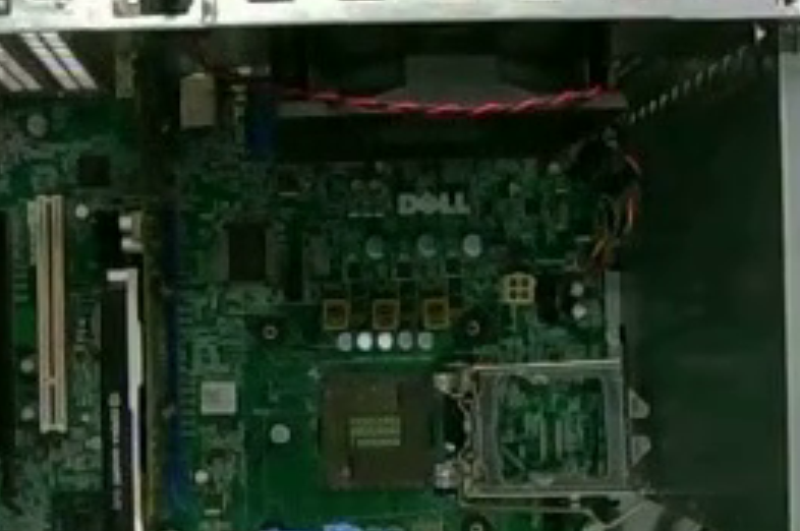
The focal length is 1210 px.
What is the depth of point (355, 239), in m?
0.447
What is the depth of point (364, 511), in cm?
44.7
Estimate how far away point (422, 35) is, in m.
0.299
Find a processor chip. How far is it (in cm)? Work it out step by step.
Location: (377, 413)
Edge pixels: (378, 370), (378, 486)
Span in the image = 486 - 370 = 116 px
Real span ~ 4.3 cm
Distance = focal length * real span / span in the image = 1210 * 4.3 / 116 = 44.9 cm
